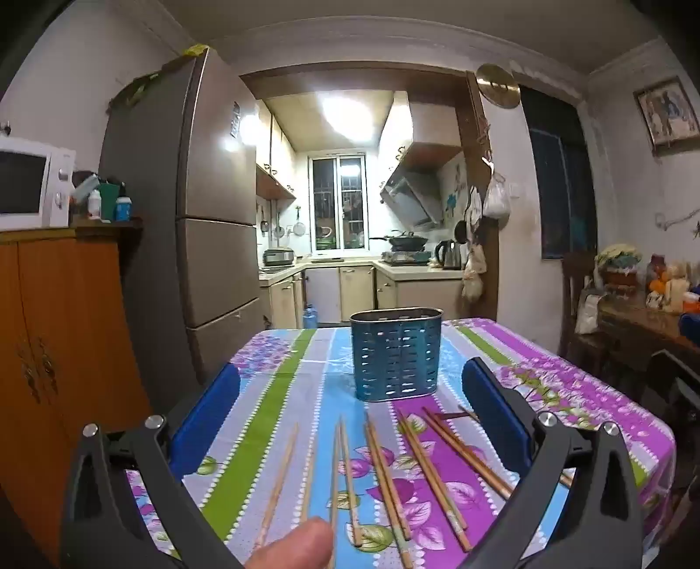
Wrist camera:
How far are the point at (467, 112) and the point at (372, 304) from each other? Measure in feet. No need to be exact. approximately 7 feet
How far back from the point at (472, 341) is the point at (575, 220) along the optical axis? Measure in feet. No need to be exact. approximately 3 feet
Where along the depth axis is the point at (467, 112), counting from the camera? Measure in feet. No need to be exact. approximately 4 feet
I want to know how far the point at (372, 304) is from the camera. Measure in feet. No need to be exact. approximately 10 feet
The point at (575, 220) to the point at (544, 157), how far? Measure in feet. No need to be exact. approximately 2 feet
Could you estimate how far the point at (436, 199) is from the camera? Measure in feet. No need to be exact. approximately 7 feet
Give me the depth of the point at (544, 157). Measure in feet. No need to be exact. approximately 4 feet
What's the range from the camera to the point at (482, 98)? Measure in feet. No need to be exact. approximately 4 feet
